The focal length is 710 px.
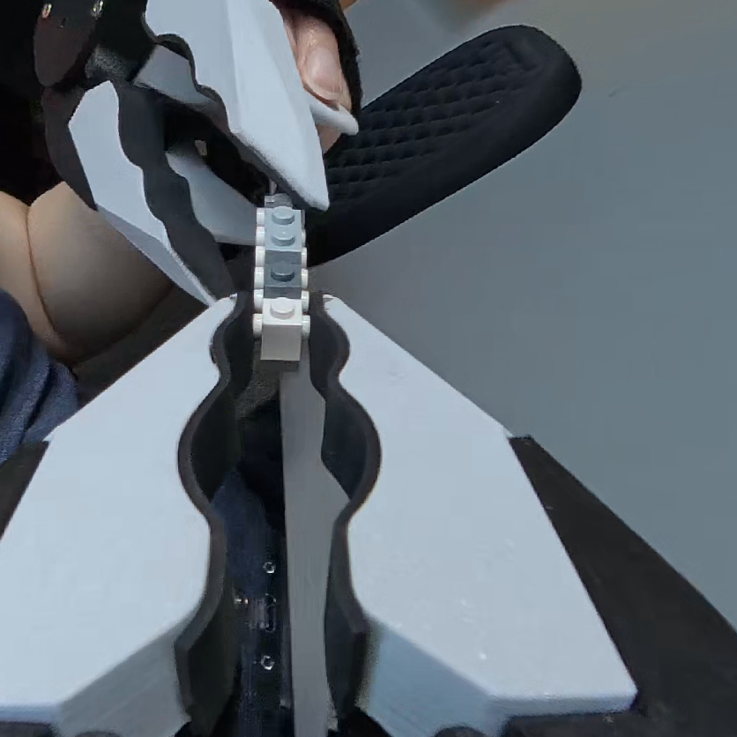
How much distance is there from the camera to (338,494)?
0.896ft

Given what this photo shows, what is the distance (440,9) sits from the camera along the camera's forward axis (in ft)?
1.815

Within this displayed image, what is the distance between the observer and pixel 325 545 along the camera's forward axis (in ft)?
0.853

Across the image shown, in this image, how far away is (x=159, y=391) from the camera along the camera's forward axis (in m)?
0.101

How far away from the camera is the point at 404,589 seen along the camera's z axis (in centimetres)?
7.6

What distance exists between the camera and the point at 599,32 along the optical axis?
0.398 meters

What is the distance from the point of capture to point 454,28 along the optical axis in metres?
0.510
